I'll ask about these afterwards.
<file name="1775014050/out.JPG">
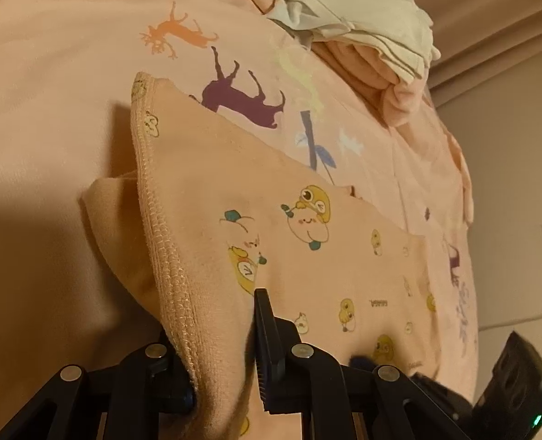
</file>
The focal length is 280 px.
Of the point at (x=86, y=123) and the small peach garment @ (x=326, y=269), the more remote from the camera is the small peach garment @ (x=326, y=269).
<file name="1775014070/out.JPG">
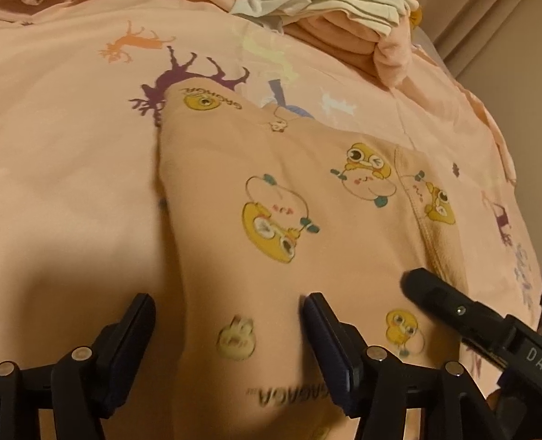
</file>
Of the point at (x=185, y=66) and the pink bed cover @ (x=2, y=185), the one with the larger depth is the point at (x=185, y=66).
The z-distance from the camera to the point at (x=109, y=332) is eight centimetres.
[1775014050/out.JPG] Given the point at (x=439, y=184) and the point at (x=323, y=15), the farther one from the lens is the point at (x=439, y=184).
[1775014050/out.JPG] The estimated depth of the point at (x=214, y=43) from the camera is twenty-one centimetres.
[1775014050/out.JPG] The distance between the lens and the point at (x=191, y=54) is nineteen centimetres.
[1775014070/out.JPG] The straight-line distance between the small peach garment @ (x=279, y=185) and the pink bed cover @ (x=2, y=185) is fifteen centimetres.
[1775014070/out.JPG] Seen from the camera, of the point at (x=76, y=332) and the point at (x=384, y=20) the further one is the point at (x=384, y=20).
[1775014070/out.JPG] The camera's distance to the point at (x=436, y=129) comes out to forty-four centimetres.
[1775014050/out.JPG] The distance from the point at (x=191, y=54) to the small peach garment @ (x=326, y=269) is nineteen centimetres.
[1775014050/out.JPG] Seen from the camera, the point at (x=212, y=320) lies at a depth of nine centimetres.
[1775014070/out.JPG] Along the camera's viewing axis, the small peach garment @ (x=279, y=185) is fourteen centimetres out.
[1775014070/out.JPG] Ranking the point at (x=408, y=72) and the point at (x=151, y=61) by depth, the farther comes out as the point at (x=408, y=72).
